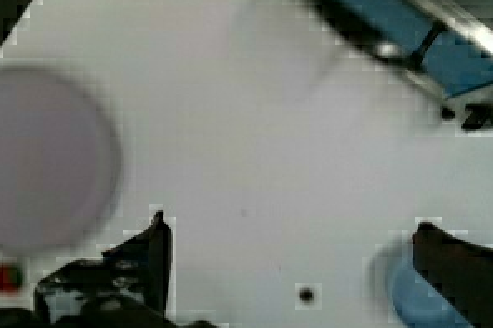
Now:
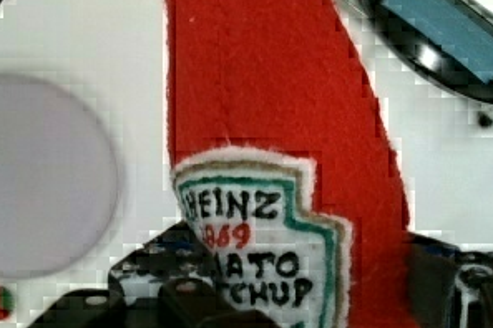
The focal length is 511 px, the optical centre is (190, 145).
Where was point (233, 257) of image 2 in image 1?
moved
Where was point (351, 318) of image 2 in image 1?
out of view
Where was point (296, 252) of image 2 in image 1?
out of view
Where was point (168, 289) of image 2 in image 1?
on the gripper
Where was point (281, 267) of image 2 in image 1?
out of view
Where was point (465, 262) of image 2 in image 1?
on the gripper
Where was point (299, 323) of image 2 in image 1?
out of view
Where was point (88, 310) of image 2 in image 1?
on the gripper
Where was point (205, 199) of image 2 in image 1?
moved
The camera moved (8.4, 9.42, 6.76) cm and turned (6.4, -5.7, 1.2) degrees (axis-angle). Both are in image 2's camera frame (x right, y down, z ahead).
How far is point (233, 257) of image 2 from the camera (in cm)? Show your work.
Match in image 1: it moved, so can't triangulate
Depth ≈ 13.0 cm
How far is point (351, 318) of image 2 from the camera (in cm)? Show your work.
Match in image 1: out of view, so can't triangulate
Depth ≈ 13.3 cm
